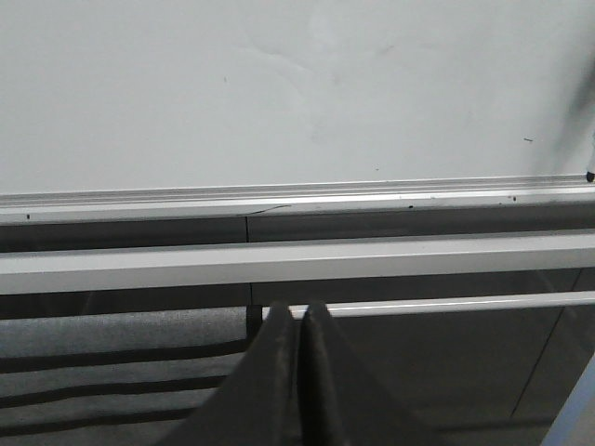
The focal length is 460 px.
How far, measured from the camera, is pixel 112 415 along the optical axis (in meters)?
0.381

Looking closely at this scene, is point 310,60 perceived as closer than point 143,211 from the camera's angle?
Yes

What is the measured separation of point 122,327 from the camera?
1.074 feet

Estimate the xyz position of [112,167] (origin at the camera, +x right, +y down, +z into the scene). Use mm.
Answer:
(-104, -21, 258)

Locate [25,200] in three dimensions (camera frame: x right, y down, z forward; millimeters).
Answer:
(-158, -3, 268)

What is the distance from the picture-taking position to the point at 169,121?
24.4cm

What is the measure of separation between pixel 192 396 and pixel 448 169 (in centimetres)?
26.8

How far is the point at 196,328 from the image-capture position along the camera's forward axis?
1.092 ft

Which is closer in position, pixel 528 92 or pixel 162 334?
pixel 528 92

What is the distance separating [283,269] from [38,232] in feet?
0.502

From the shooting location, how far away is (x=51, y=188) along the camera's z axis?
26.3 centimetres

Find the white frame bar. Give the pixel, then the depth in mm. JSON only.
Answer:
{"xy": [297, 261], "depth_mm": 302}

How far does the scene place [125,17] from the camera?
0.703ft

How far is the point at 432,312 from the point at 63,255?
0.270 metres

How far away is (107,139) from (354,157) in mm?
137

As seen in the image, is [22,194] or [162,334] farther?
[162,334]

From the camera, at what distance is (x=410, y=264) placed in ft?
1.018

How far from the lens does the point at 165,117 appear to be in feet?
0.798
